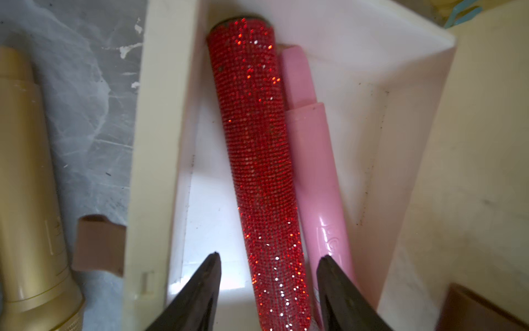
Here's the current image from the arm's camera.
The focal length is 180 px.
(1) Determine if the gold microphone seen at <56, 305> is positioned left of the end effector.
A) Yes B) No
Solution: A
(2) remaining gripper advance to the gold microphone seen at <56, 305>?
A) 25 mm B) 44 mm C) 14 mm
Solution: A
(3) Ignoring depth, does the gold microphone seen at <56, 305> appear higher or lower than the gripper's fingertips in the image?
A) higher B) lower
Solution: B
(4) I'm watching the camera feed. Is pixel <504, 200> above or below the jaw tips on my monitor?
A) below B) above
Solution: B
